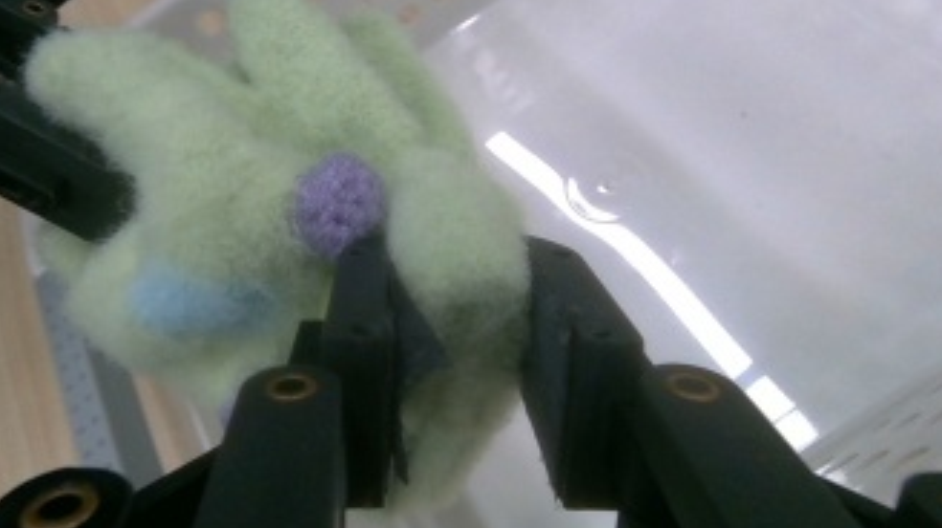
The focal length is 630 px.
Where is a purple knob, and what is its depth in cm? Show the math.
Pixel: (343, 202)
Edge pixels: (297, 230), (375, 176)
Size in pixels = √((375 - 297)² + (230 - 176)²) = 95 px
Real size ≈ 1.3 cm
Distance = focal length · real size / size in pixels = 630 · 1.3 / 95 = 8.6 cm
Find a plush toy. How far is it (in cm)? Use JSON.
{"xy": [262, 213], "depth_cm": 8.7}
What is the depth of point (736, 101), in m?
0.206
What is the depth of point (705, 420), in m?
0.063
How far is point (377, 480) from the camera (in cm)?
7.4
